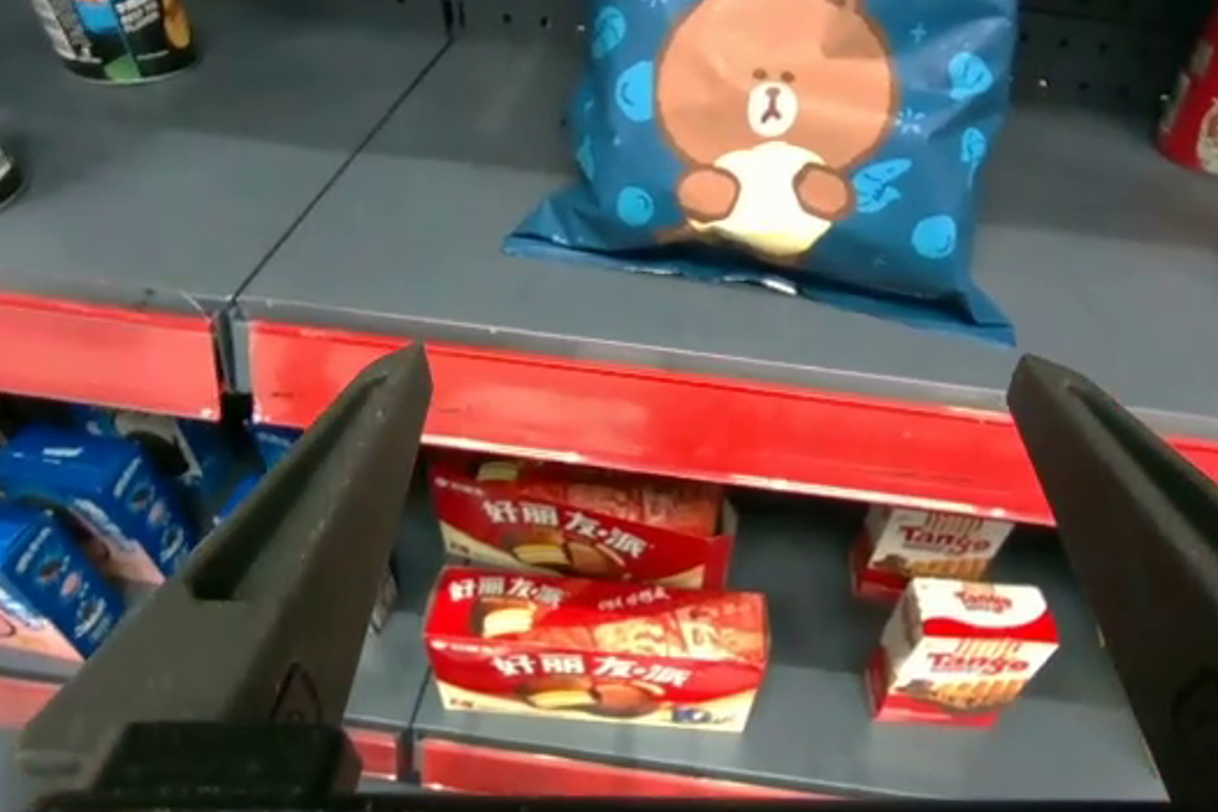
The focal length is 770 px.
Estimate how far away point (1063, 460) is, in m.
0.107
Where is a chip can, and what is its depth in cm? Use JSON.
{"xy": [114, 22], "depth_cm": 39.6}
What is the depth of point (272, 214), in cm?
33.6
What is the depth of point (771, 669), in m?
0.636
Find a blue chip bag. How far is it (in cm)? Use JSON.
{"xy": [785, 117], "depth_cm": 28.2}
